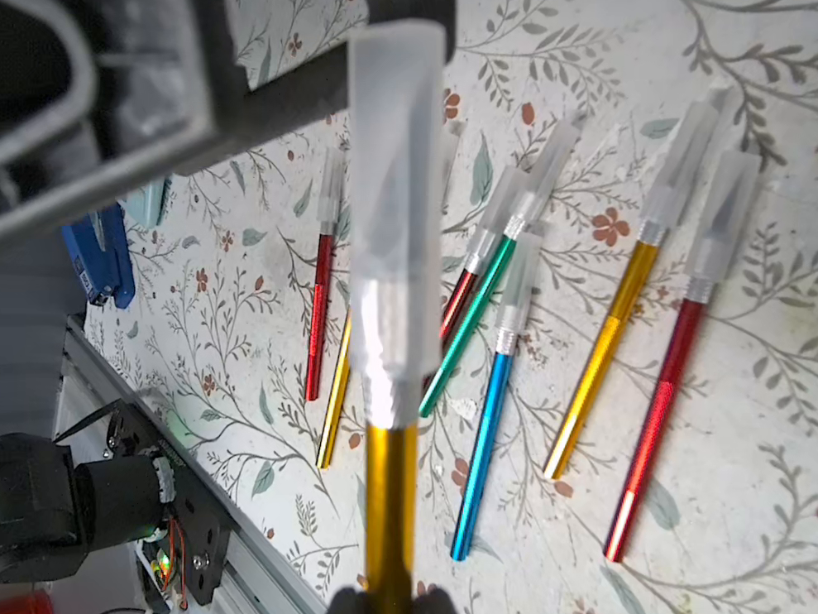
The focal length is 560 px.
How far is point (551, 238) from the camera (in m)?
0.235
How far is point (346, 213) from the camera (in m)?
0.326
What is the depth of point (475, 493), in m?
0.249
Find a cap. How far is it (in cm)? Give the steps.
Pixel: (392, 275)
Opposite edges: (352, 222), (439, 224)
Apparent size = sqrt((439 - 352)**2 + (224 - 222)**2) = 87 px
Actual size ~ 1.1 cm
Distance = focal length * actual size / apparent size = 560 * 1.1 / 87 = 7.1 cm
